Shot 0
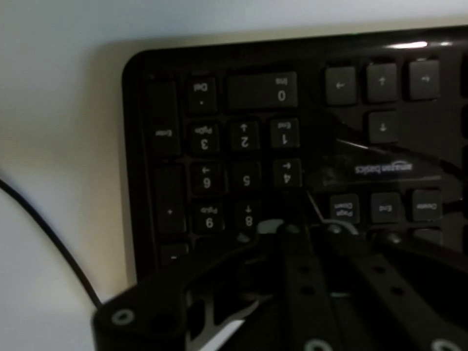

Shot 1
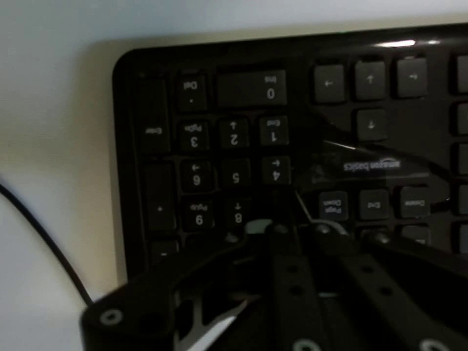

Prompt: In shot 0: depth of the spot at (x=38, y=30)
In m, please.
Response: 0.18 m.

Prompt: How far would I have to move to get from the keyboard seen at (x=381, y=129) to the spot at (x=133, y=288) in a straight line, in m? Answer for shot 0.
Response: 0.13 m.

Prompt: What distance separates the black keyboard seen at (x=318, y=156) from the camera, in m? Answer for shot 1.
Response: 0.17 m.

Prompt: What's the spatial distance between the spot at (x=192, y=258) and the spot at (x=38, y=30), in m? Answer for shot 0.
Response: 0.15 m.

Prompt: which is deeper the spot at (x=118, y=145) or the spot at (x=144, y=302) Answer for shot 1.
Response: The spot at (x=118, y=145).

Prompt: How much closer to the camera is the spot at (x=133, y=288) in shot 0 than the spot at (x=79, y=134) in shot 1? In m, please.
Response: 0.09 m.

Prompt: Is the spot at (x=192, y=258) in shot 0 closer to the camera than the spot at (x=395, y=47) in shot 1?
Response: Yes.

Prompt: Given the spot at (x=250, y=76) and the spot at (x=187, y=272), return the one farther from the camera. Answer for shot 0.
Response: The spot at (x=250, y=76).

